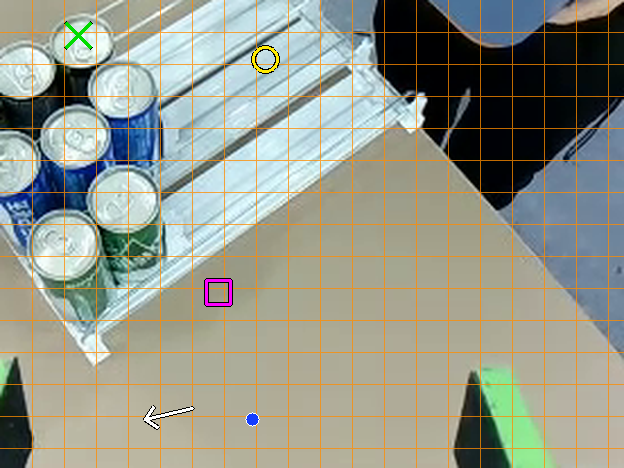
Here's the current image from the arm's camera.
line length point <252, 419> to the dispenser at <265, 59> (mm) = 341
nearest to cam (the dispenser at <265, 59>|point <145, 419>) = point <145, 419>
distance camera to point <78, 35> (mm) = 619
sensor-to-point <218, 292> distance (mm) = 690
